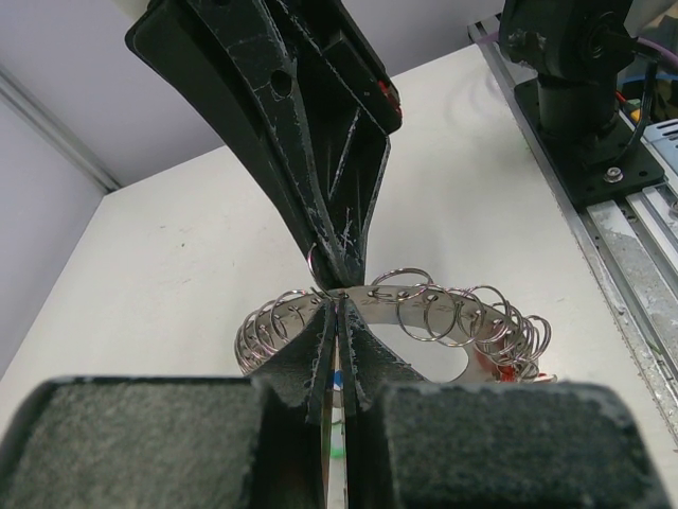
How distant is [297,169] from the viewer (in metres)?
0.152

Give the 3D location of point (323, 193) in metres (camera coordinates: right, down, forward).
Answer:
(-0.006, -0.025, 0.160)

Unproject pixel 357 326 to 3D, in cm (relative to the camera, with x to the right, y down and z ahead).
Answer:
(0.5, 1.9, 11.5)

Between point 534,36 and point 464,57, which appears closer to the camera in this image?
point 534,36

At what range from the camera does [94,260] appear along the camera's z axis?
634mm

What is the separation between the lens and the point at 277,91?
5.79 inches

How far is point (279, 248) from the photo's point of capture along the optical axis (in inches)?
18.70

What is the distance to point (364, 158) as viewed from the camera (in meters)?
0.186

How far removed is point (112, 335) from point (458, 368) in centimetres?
41.1

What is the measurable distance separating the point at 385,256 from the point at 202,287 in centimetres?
22.4

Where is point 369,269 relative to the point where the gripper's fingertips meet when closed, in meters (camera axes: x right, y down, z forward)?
(0.028, -0.007, 0.251)

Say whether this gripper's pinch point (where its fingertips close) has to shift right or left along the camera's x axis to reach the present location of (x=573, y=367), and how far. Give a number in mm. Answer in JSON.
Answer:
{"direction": "right", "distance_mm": 157}

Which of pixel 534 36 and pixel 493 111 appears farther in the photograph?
pixel 493 111

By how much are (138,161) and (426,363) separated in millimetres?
711

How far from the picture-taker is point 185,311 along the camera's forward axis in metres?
0.474

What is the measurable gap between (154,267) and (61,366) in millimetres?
159

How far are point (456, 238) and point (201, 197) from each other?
0.397m

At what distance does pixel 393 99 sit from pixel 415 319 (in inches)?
3.90

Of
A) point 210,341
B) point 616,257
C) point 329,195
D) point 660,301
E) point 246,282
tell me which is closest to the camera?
point 329,195

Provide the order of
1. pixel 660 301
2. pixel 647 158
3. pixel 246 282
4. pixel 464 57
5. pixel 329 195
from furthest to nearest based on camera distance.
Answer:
pixel 464 57 → pixel 246 282 → pixel 647 158 → pixel 660 301 → pixel 329 195

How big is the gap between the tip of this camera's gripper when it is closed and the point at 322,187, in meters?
0.047

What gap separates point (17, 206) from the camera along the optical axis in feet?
2.112

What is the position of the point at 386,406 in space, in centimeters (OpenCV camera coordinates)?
(0.4, 1.2, 3.4)

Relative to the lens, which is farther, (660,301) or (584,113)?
(584,113)

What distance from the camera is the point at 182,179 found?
0.680 m

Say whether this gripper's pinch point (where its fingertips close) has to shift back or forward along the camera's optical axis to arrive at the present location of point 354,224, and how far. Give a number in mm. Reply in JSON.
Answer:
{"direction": "forward", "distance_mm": 22}

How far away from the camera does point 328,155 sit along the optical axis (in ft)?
0.558
